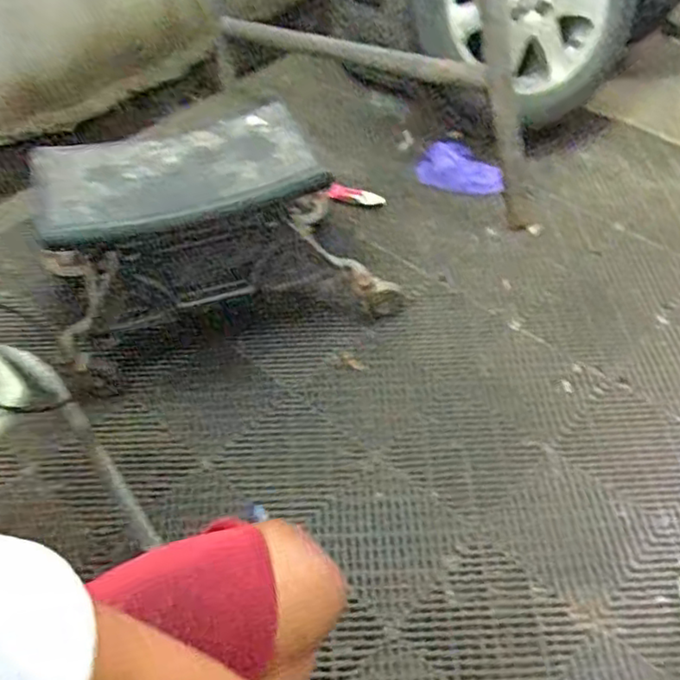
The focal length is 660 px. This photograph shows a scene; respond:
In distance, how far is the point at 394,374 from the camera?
47.25 inches

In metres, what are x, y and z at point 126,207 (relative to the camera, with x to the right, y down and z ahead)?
(-0.318, -0.196, 1.001)

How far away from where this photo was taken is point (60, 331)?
1.105m

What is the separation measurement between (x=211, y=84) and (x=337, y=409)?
118.6 cm

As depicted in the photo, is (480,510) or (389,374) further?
(389,374)

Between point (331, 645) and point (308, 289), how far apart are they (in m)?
0.585

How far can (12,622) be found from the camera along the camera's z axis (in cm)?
30.8

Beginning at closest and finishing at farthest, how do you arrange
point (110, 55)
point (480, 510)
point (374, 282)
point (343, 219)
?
point (480, 510)
point (374, 282)
point (343, 219)
point (110, 55)

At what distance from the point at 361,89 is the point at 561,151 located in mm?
498

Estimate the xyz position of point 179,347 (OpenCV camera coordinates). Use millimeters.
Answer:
(-279, 15, 1151)

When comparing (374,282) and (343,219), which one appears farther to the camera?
(343,219)

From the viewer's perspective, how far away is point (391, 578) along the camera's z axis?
93.5cm

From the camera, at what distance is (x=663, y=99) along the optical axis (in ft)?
5.876

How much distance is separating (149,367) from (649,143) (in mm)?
1328

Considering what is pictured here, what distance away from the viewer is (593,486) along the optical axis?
102.6 centimetres

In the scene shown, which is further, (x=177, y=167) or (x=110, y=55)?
(x=110, y=55)

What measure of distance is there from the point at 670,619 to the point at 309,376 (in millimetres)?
670

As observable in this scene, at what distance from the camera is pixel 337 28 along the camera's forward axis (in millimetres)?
1732

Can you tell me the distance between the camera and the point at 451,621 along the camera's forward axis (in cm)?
89.1

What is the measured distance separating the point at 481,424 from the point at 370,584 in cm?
34.4

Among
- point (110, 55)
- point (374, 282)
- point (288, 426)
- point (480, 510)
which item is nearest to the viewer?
point (480, 510)

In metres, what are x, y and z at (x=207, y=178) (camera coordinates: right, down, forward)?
(-0.206, -0.251, 1.049)

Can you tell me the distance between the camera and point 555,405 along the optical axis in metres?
1.145
